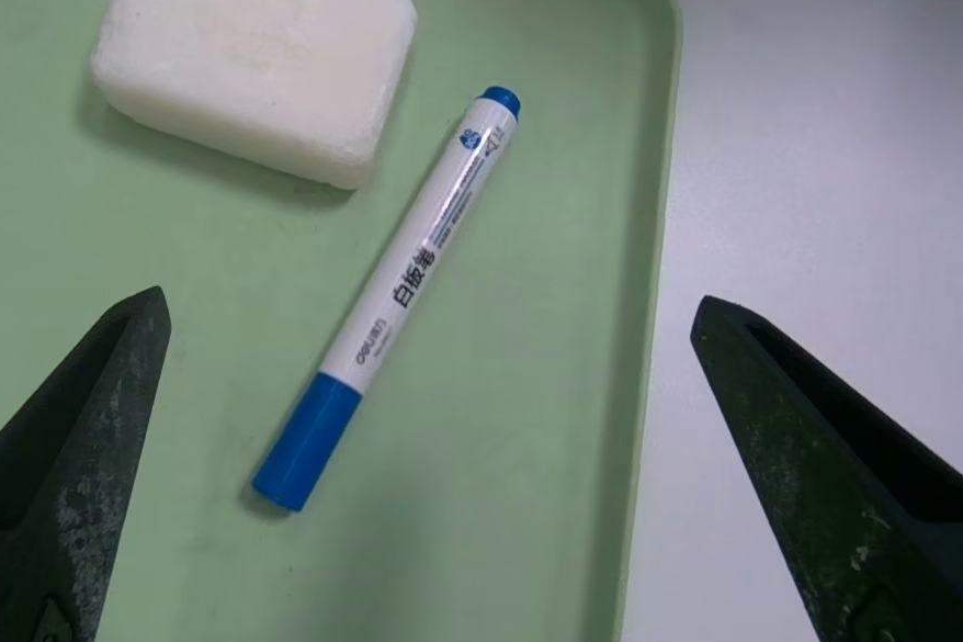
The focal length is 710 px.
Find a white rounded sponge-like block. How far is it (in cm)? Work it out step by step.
Position in the image: (252, 48)
Endpoints: (112, 0), (394, 94)
Size in pixels = sqrt((394 - 112)**2 + (94 - 0)**2) = 297 px
Real size ~ 8.3 cm
Depth = focal length * real size / size in pixels = 710 * 8.3 / 297 = 19.8 cm
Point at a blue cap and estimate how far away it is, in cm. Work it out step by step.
Position in the image: (310, 435)
Endpoints: (272, 502), (340, 381)
Size in pixels = sqrt((340 - 272)**2 + (502 - 381)**2) = 139 px
Real size ~ 3.8 cm
Depth = focal length * real size / size in pixels = 710 * 3.8 / 139 = 19.4 cm
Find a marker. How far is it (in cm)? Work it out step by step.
Position in the image: (404, 273)
Endpoints: (273, 501), (507, 90)
Size in pixels = sqrt((507 - 273)**2 + (501 - 90)**2) = 473 px
Real size ~ 14.1 cm
Depth = focal length * real size / size in pixels = 710 * 14.1 / 473 = 21.2 cm
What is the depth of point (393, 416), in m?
0.215
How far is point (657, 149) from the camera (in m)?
0.237
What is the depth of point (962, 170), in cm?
25.2
